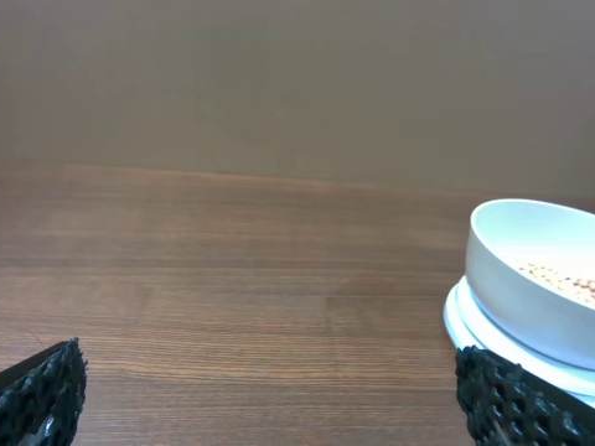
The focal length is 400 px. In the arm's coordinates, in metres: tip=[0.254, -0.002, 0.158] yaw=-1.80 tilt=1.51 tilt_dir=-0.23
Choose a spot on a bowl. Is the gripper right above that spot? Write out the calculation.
Bowl: at (548, 234)
Where the gripper would land: below the picture
Gap right in the picture ~ 0.256 m
Gap up in the picture ~ 0.254 m
Picture right, in the arm's axes = (cos(yaw), sin(yaw)) = (cos(-1.80), sin(-1.80)) = (-0.227, -0.974)
Picture up, in the arm's axes = (-sin(yaw), cos(yaw)) = (0.974, -0.227)
Move = gap right * picture right + gap up * picture up = 0.256 * (-0.227, -0.974) + 0.254 * (0.974, -0.227) = (0.189, -0.307) m
Goal = tip + move = (0.254, -0.002) + (0.189, -0.307) = (0.443, -0.309) m
Length of the move = sqrt(0.189**2 + (-0.307)**2) = 0.361 m
Lined up (within 0.02 m)? 0.361 >= 0.02, so no
